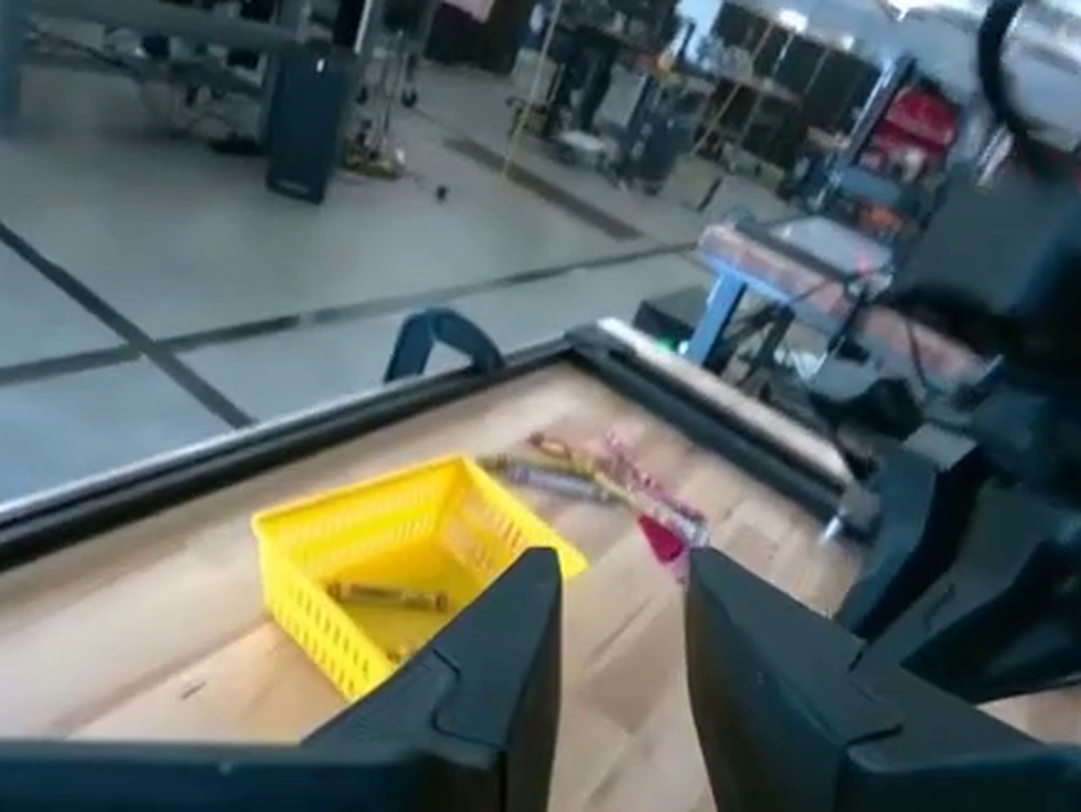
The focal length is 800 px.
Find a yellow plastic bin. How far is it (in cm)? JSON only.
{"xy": [429, 528], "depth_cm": 50.3}
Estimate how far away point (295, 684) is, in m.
0.386
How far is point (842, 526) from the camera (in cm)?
72.6
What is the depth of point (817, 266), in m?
1.781
